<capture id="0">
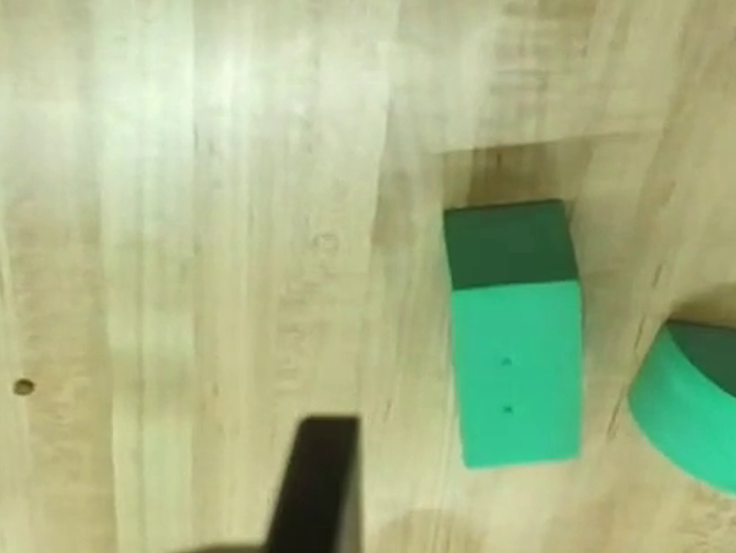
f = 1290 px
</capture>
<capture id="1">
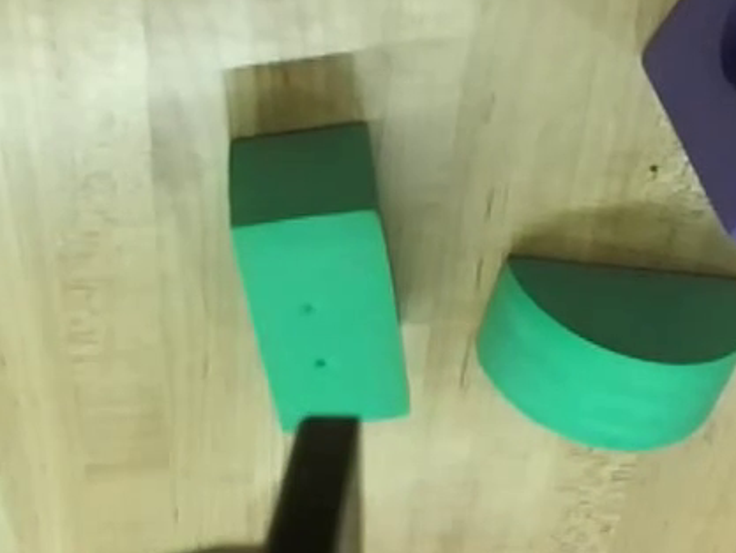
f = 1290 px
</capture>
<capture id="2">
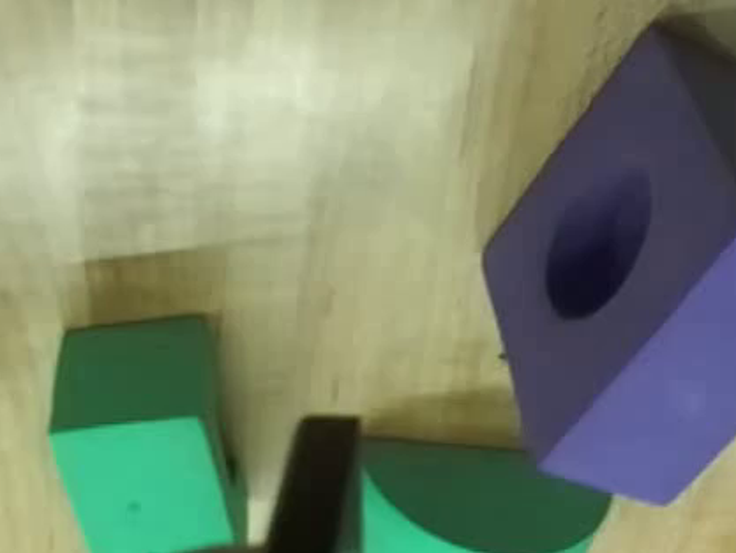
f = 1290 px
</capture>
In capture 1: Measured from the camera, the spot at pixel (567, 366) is 35.8 cm away.
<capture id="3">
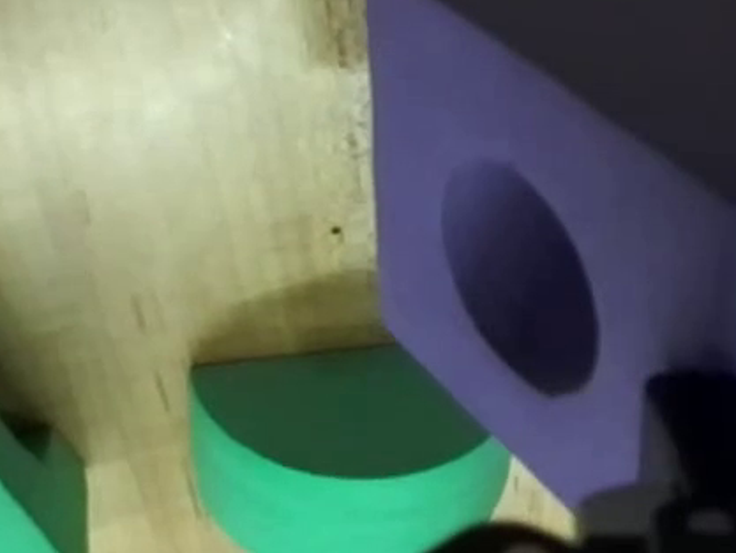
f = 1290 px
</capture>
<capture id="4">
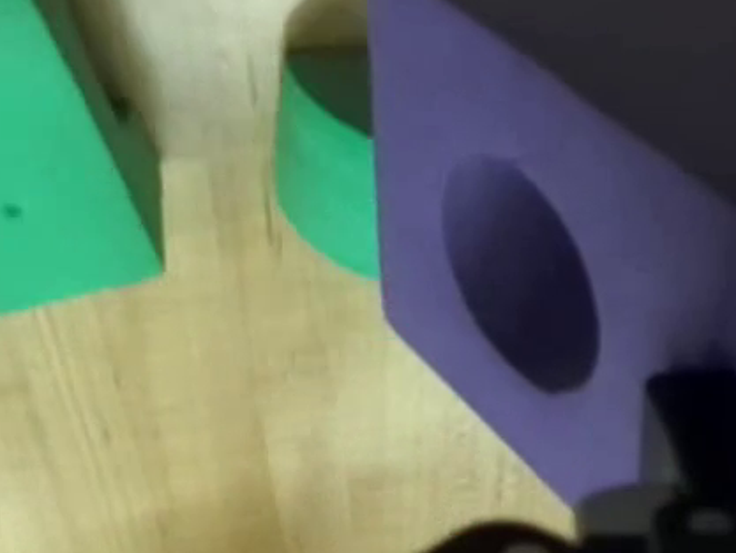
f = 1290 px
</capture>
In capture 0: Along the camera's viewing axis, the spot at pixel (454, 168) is 37.4 cm out.
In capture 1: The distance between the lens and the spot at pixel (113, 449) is 41.0 cm.
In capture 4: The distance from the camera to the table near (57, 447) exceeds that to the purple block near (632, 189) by 19.7 cm.
